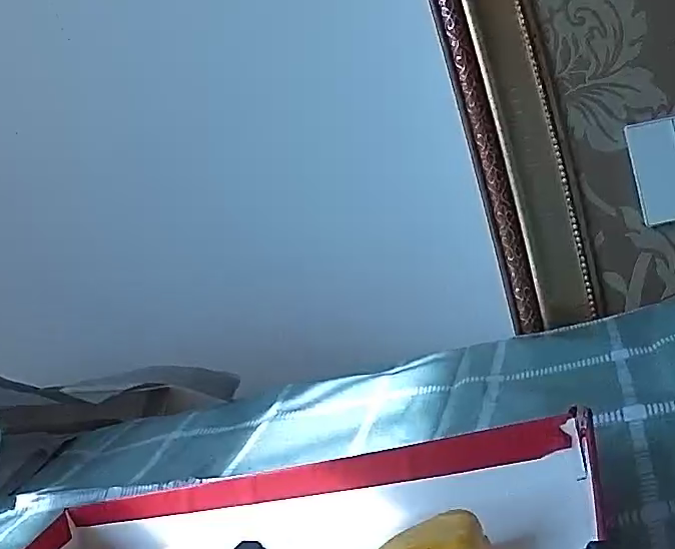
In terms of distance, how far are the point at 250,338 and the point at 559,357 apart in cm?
38.0

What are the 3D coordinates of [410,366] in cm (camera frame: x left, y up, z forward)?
(-5.8, -7.4, 60.1)

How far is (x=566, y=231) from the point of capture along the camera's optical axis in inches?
24.51

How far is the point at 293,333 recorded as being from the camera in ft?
2.60

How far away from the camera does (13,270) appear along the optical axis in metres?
0.88

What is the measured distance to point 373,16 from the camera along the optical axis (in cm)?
70.0

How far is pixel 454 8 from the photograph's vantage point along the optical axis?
0.60 metres

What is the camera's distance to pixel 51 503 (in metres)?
0.53

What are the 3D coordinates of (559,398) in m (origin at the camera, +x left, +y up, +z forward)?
(-0.139, -0.077, 0.454)

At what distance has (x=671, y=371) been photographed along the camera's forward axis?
43.4 cm

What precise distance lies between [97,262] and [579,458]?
64.7 cm

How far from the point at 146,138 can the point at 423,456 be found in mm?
550

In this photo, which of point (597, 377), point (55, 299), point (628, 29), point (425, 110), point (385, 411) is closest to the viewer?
point (597, 377)

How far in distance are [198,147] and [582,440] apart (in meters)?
0.56

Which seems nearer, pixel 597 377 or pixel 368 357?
pixel 597 377

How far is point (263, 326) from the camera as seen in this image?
0.80 meters

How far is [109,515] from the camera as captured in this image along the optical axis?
42.6 centimetres

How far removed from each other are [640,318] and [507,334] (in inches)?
7.74

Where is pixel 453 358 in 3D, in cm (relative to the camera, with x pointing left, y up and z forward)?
(-9.3, -6.7, 59.7)

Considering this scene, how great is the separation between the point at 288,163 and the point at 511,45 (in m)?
0.26

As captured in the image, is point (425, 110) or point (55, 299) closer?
point (425, 110)

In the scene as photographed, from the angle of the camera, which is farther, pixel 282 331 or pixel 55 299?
pixel 55 299

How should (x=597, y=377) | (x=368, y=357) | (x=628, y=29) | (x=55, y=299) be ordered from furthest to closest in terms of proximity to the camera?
(x=55, y=299)
(x=368, y=357)
(x=628, y=29)
(x=597, y=377)
